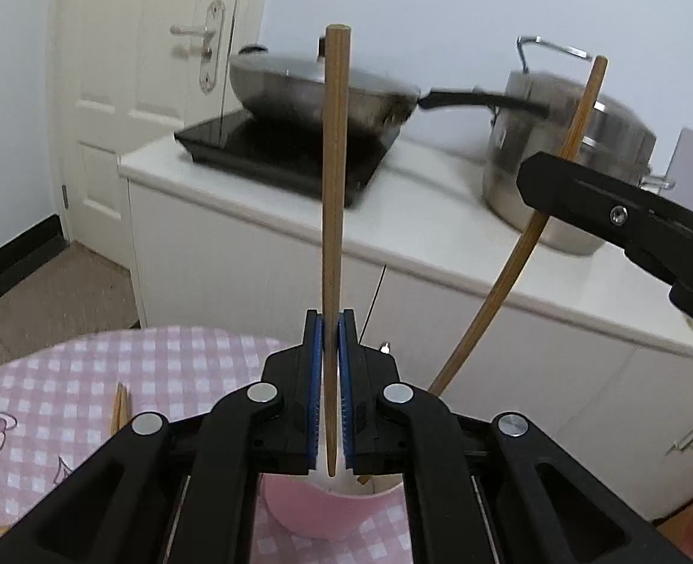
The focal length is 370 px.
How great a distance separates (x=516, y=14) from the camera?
1.868 ft

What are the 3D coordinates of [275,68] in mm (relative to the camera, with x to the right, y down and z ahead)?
(-92, -274, 418)

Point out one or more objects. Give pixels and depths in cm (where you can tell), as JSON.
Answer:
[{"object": "brown chopstick", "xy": [333, 194], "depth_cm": 8.7}, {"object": "pink cup", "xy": [328, 512], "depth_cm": 16.5}, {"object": "white counter", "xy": [434, 243], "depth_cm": 43.7}, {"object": "steel pot", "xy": [532, 143]}, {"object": "wok", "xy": [315, 90]}, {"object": "black cooktop", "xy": [279, 152], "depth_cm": 46.8}]

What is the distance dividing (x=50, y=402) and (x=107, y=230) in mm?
1282

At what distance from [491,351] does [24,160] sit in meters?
1.67

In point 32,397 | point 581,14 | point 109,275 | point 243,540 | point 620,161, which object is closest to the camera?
point 243,540

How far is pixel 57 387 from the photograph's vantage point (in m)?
0.24

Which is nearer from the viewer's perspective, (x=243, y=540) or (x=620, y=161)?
(x=243, y=540)

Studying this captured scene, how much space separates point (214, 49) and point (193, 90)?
0.14 metres

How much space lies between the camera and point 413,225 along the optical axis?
46.0cm

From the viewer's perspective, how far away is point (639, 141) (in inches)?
15.15

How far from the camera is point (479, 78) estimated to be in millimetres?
675

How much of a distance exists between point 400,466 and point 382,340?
406mm

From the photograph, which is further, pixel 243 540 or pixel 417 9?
pixel 417 9

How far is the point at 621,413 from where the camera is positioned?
0.45 m

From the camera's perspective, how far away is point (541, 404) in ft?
1.55

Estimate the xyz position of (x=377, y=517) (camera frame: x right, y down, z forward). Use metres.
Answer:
(0.024, 0.176, 0.235)

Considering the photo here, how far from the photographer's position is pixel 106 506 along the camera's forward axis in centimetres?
5.0
